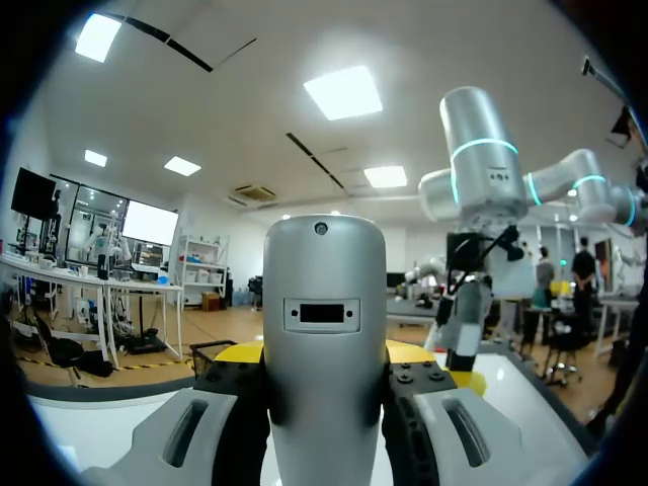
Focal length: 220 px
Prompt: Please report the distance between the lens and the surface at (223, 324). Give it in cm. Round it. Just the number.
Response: 315

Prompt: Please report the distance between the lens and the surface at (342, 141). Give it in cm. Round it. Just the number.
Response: 250

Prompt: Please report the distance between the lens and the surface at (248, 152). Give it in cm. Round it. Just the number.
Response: 275

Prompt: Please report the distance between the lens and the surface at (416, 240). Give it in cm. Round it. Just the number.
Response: 475

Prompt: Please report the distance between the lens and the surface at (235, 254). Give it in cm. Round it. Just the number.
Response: 503

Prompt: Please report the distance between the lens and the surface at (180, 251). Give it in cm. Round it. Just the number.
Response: 393

